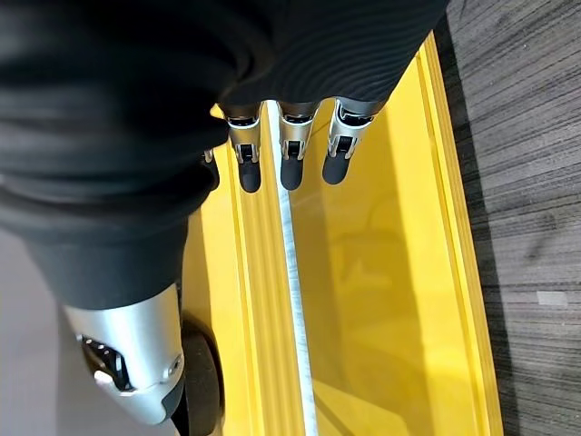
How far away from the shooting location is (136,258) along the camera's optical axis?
61mm

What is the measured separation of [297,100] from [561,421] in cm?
51.5

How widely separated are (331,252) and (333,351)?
18.4cm

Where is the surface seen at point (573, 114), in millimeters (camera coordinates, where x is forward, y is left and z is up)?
(333, -352, 138)

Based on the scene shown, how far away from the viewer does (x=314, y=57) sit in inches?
2.79

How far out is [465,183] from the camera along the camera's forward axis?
1.438ft

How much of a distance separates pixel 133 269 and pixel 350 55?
73 millimetres

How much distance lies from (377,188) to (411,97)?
4.96 inches

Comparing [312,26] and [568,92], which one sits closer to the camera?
[312,26]

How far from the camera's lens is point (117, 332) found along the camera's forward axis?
0.069 m

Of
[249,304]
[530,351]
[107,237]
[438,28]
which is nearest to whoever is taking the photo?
[107,237]

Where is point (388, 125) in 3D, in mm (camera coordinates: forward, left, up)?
(407, -159, 150)

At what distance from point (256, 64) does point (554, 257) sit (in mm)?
458

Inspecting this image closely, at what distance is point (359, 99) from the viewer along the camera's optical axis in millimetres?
98

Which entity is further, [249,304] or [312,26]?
[249,304]

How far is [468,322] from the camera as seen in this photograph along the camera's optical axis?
33.4 cm

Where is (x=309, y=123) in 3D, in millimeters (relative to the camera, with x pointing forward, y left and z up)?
(141, -16, 54)

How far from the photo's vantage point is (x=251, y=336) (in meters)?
0.204

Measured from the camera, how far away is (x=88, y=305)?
64 mm

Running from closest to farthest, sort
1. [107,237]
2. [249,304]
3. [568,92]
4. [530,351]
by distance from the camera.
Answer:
[107,237], [249,304], [568,92], [530,351]

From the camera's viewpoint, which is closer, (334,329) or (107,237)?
(107,237)

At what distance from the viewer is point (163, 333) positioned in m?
0.077

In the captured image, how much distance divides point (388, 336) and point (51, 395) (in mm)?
616
